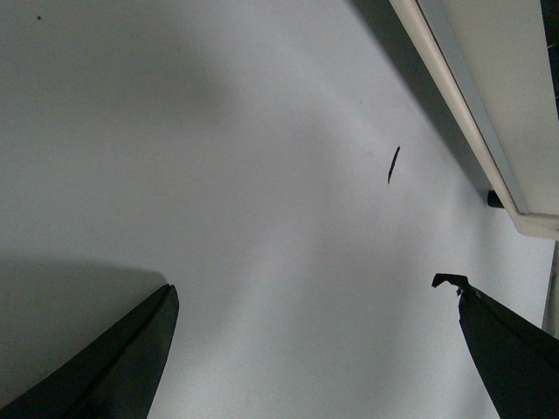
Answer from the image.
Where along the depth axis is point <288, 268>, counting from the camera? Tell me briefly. The range from the camera to point <288, 268> is 136 mm.
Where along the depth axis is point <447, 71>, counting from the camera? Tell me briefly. The range from the camera to point <447, 71> is 146 mm.
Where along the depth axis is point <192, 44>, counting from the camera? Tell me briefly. The range from the camera to point <192, 44> is 100 mm.
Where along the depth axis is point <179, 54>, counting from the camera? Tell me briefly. The range from the camera to point <179, 54> is 98 mm.
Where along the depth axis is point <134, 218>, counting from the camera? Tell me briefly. The range from the camera to point <134, 218> is 93 mm.
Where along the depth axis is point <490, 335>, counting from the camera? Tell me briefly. The range from the camera to point <490, 335> is 85 mm.
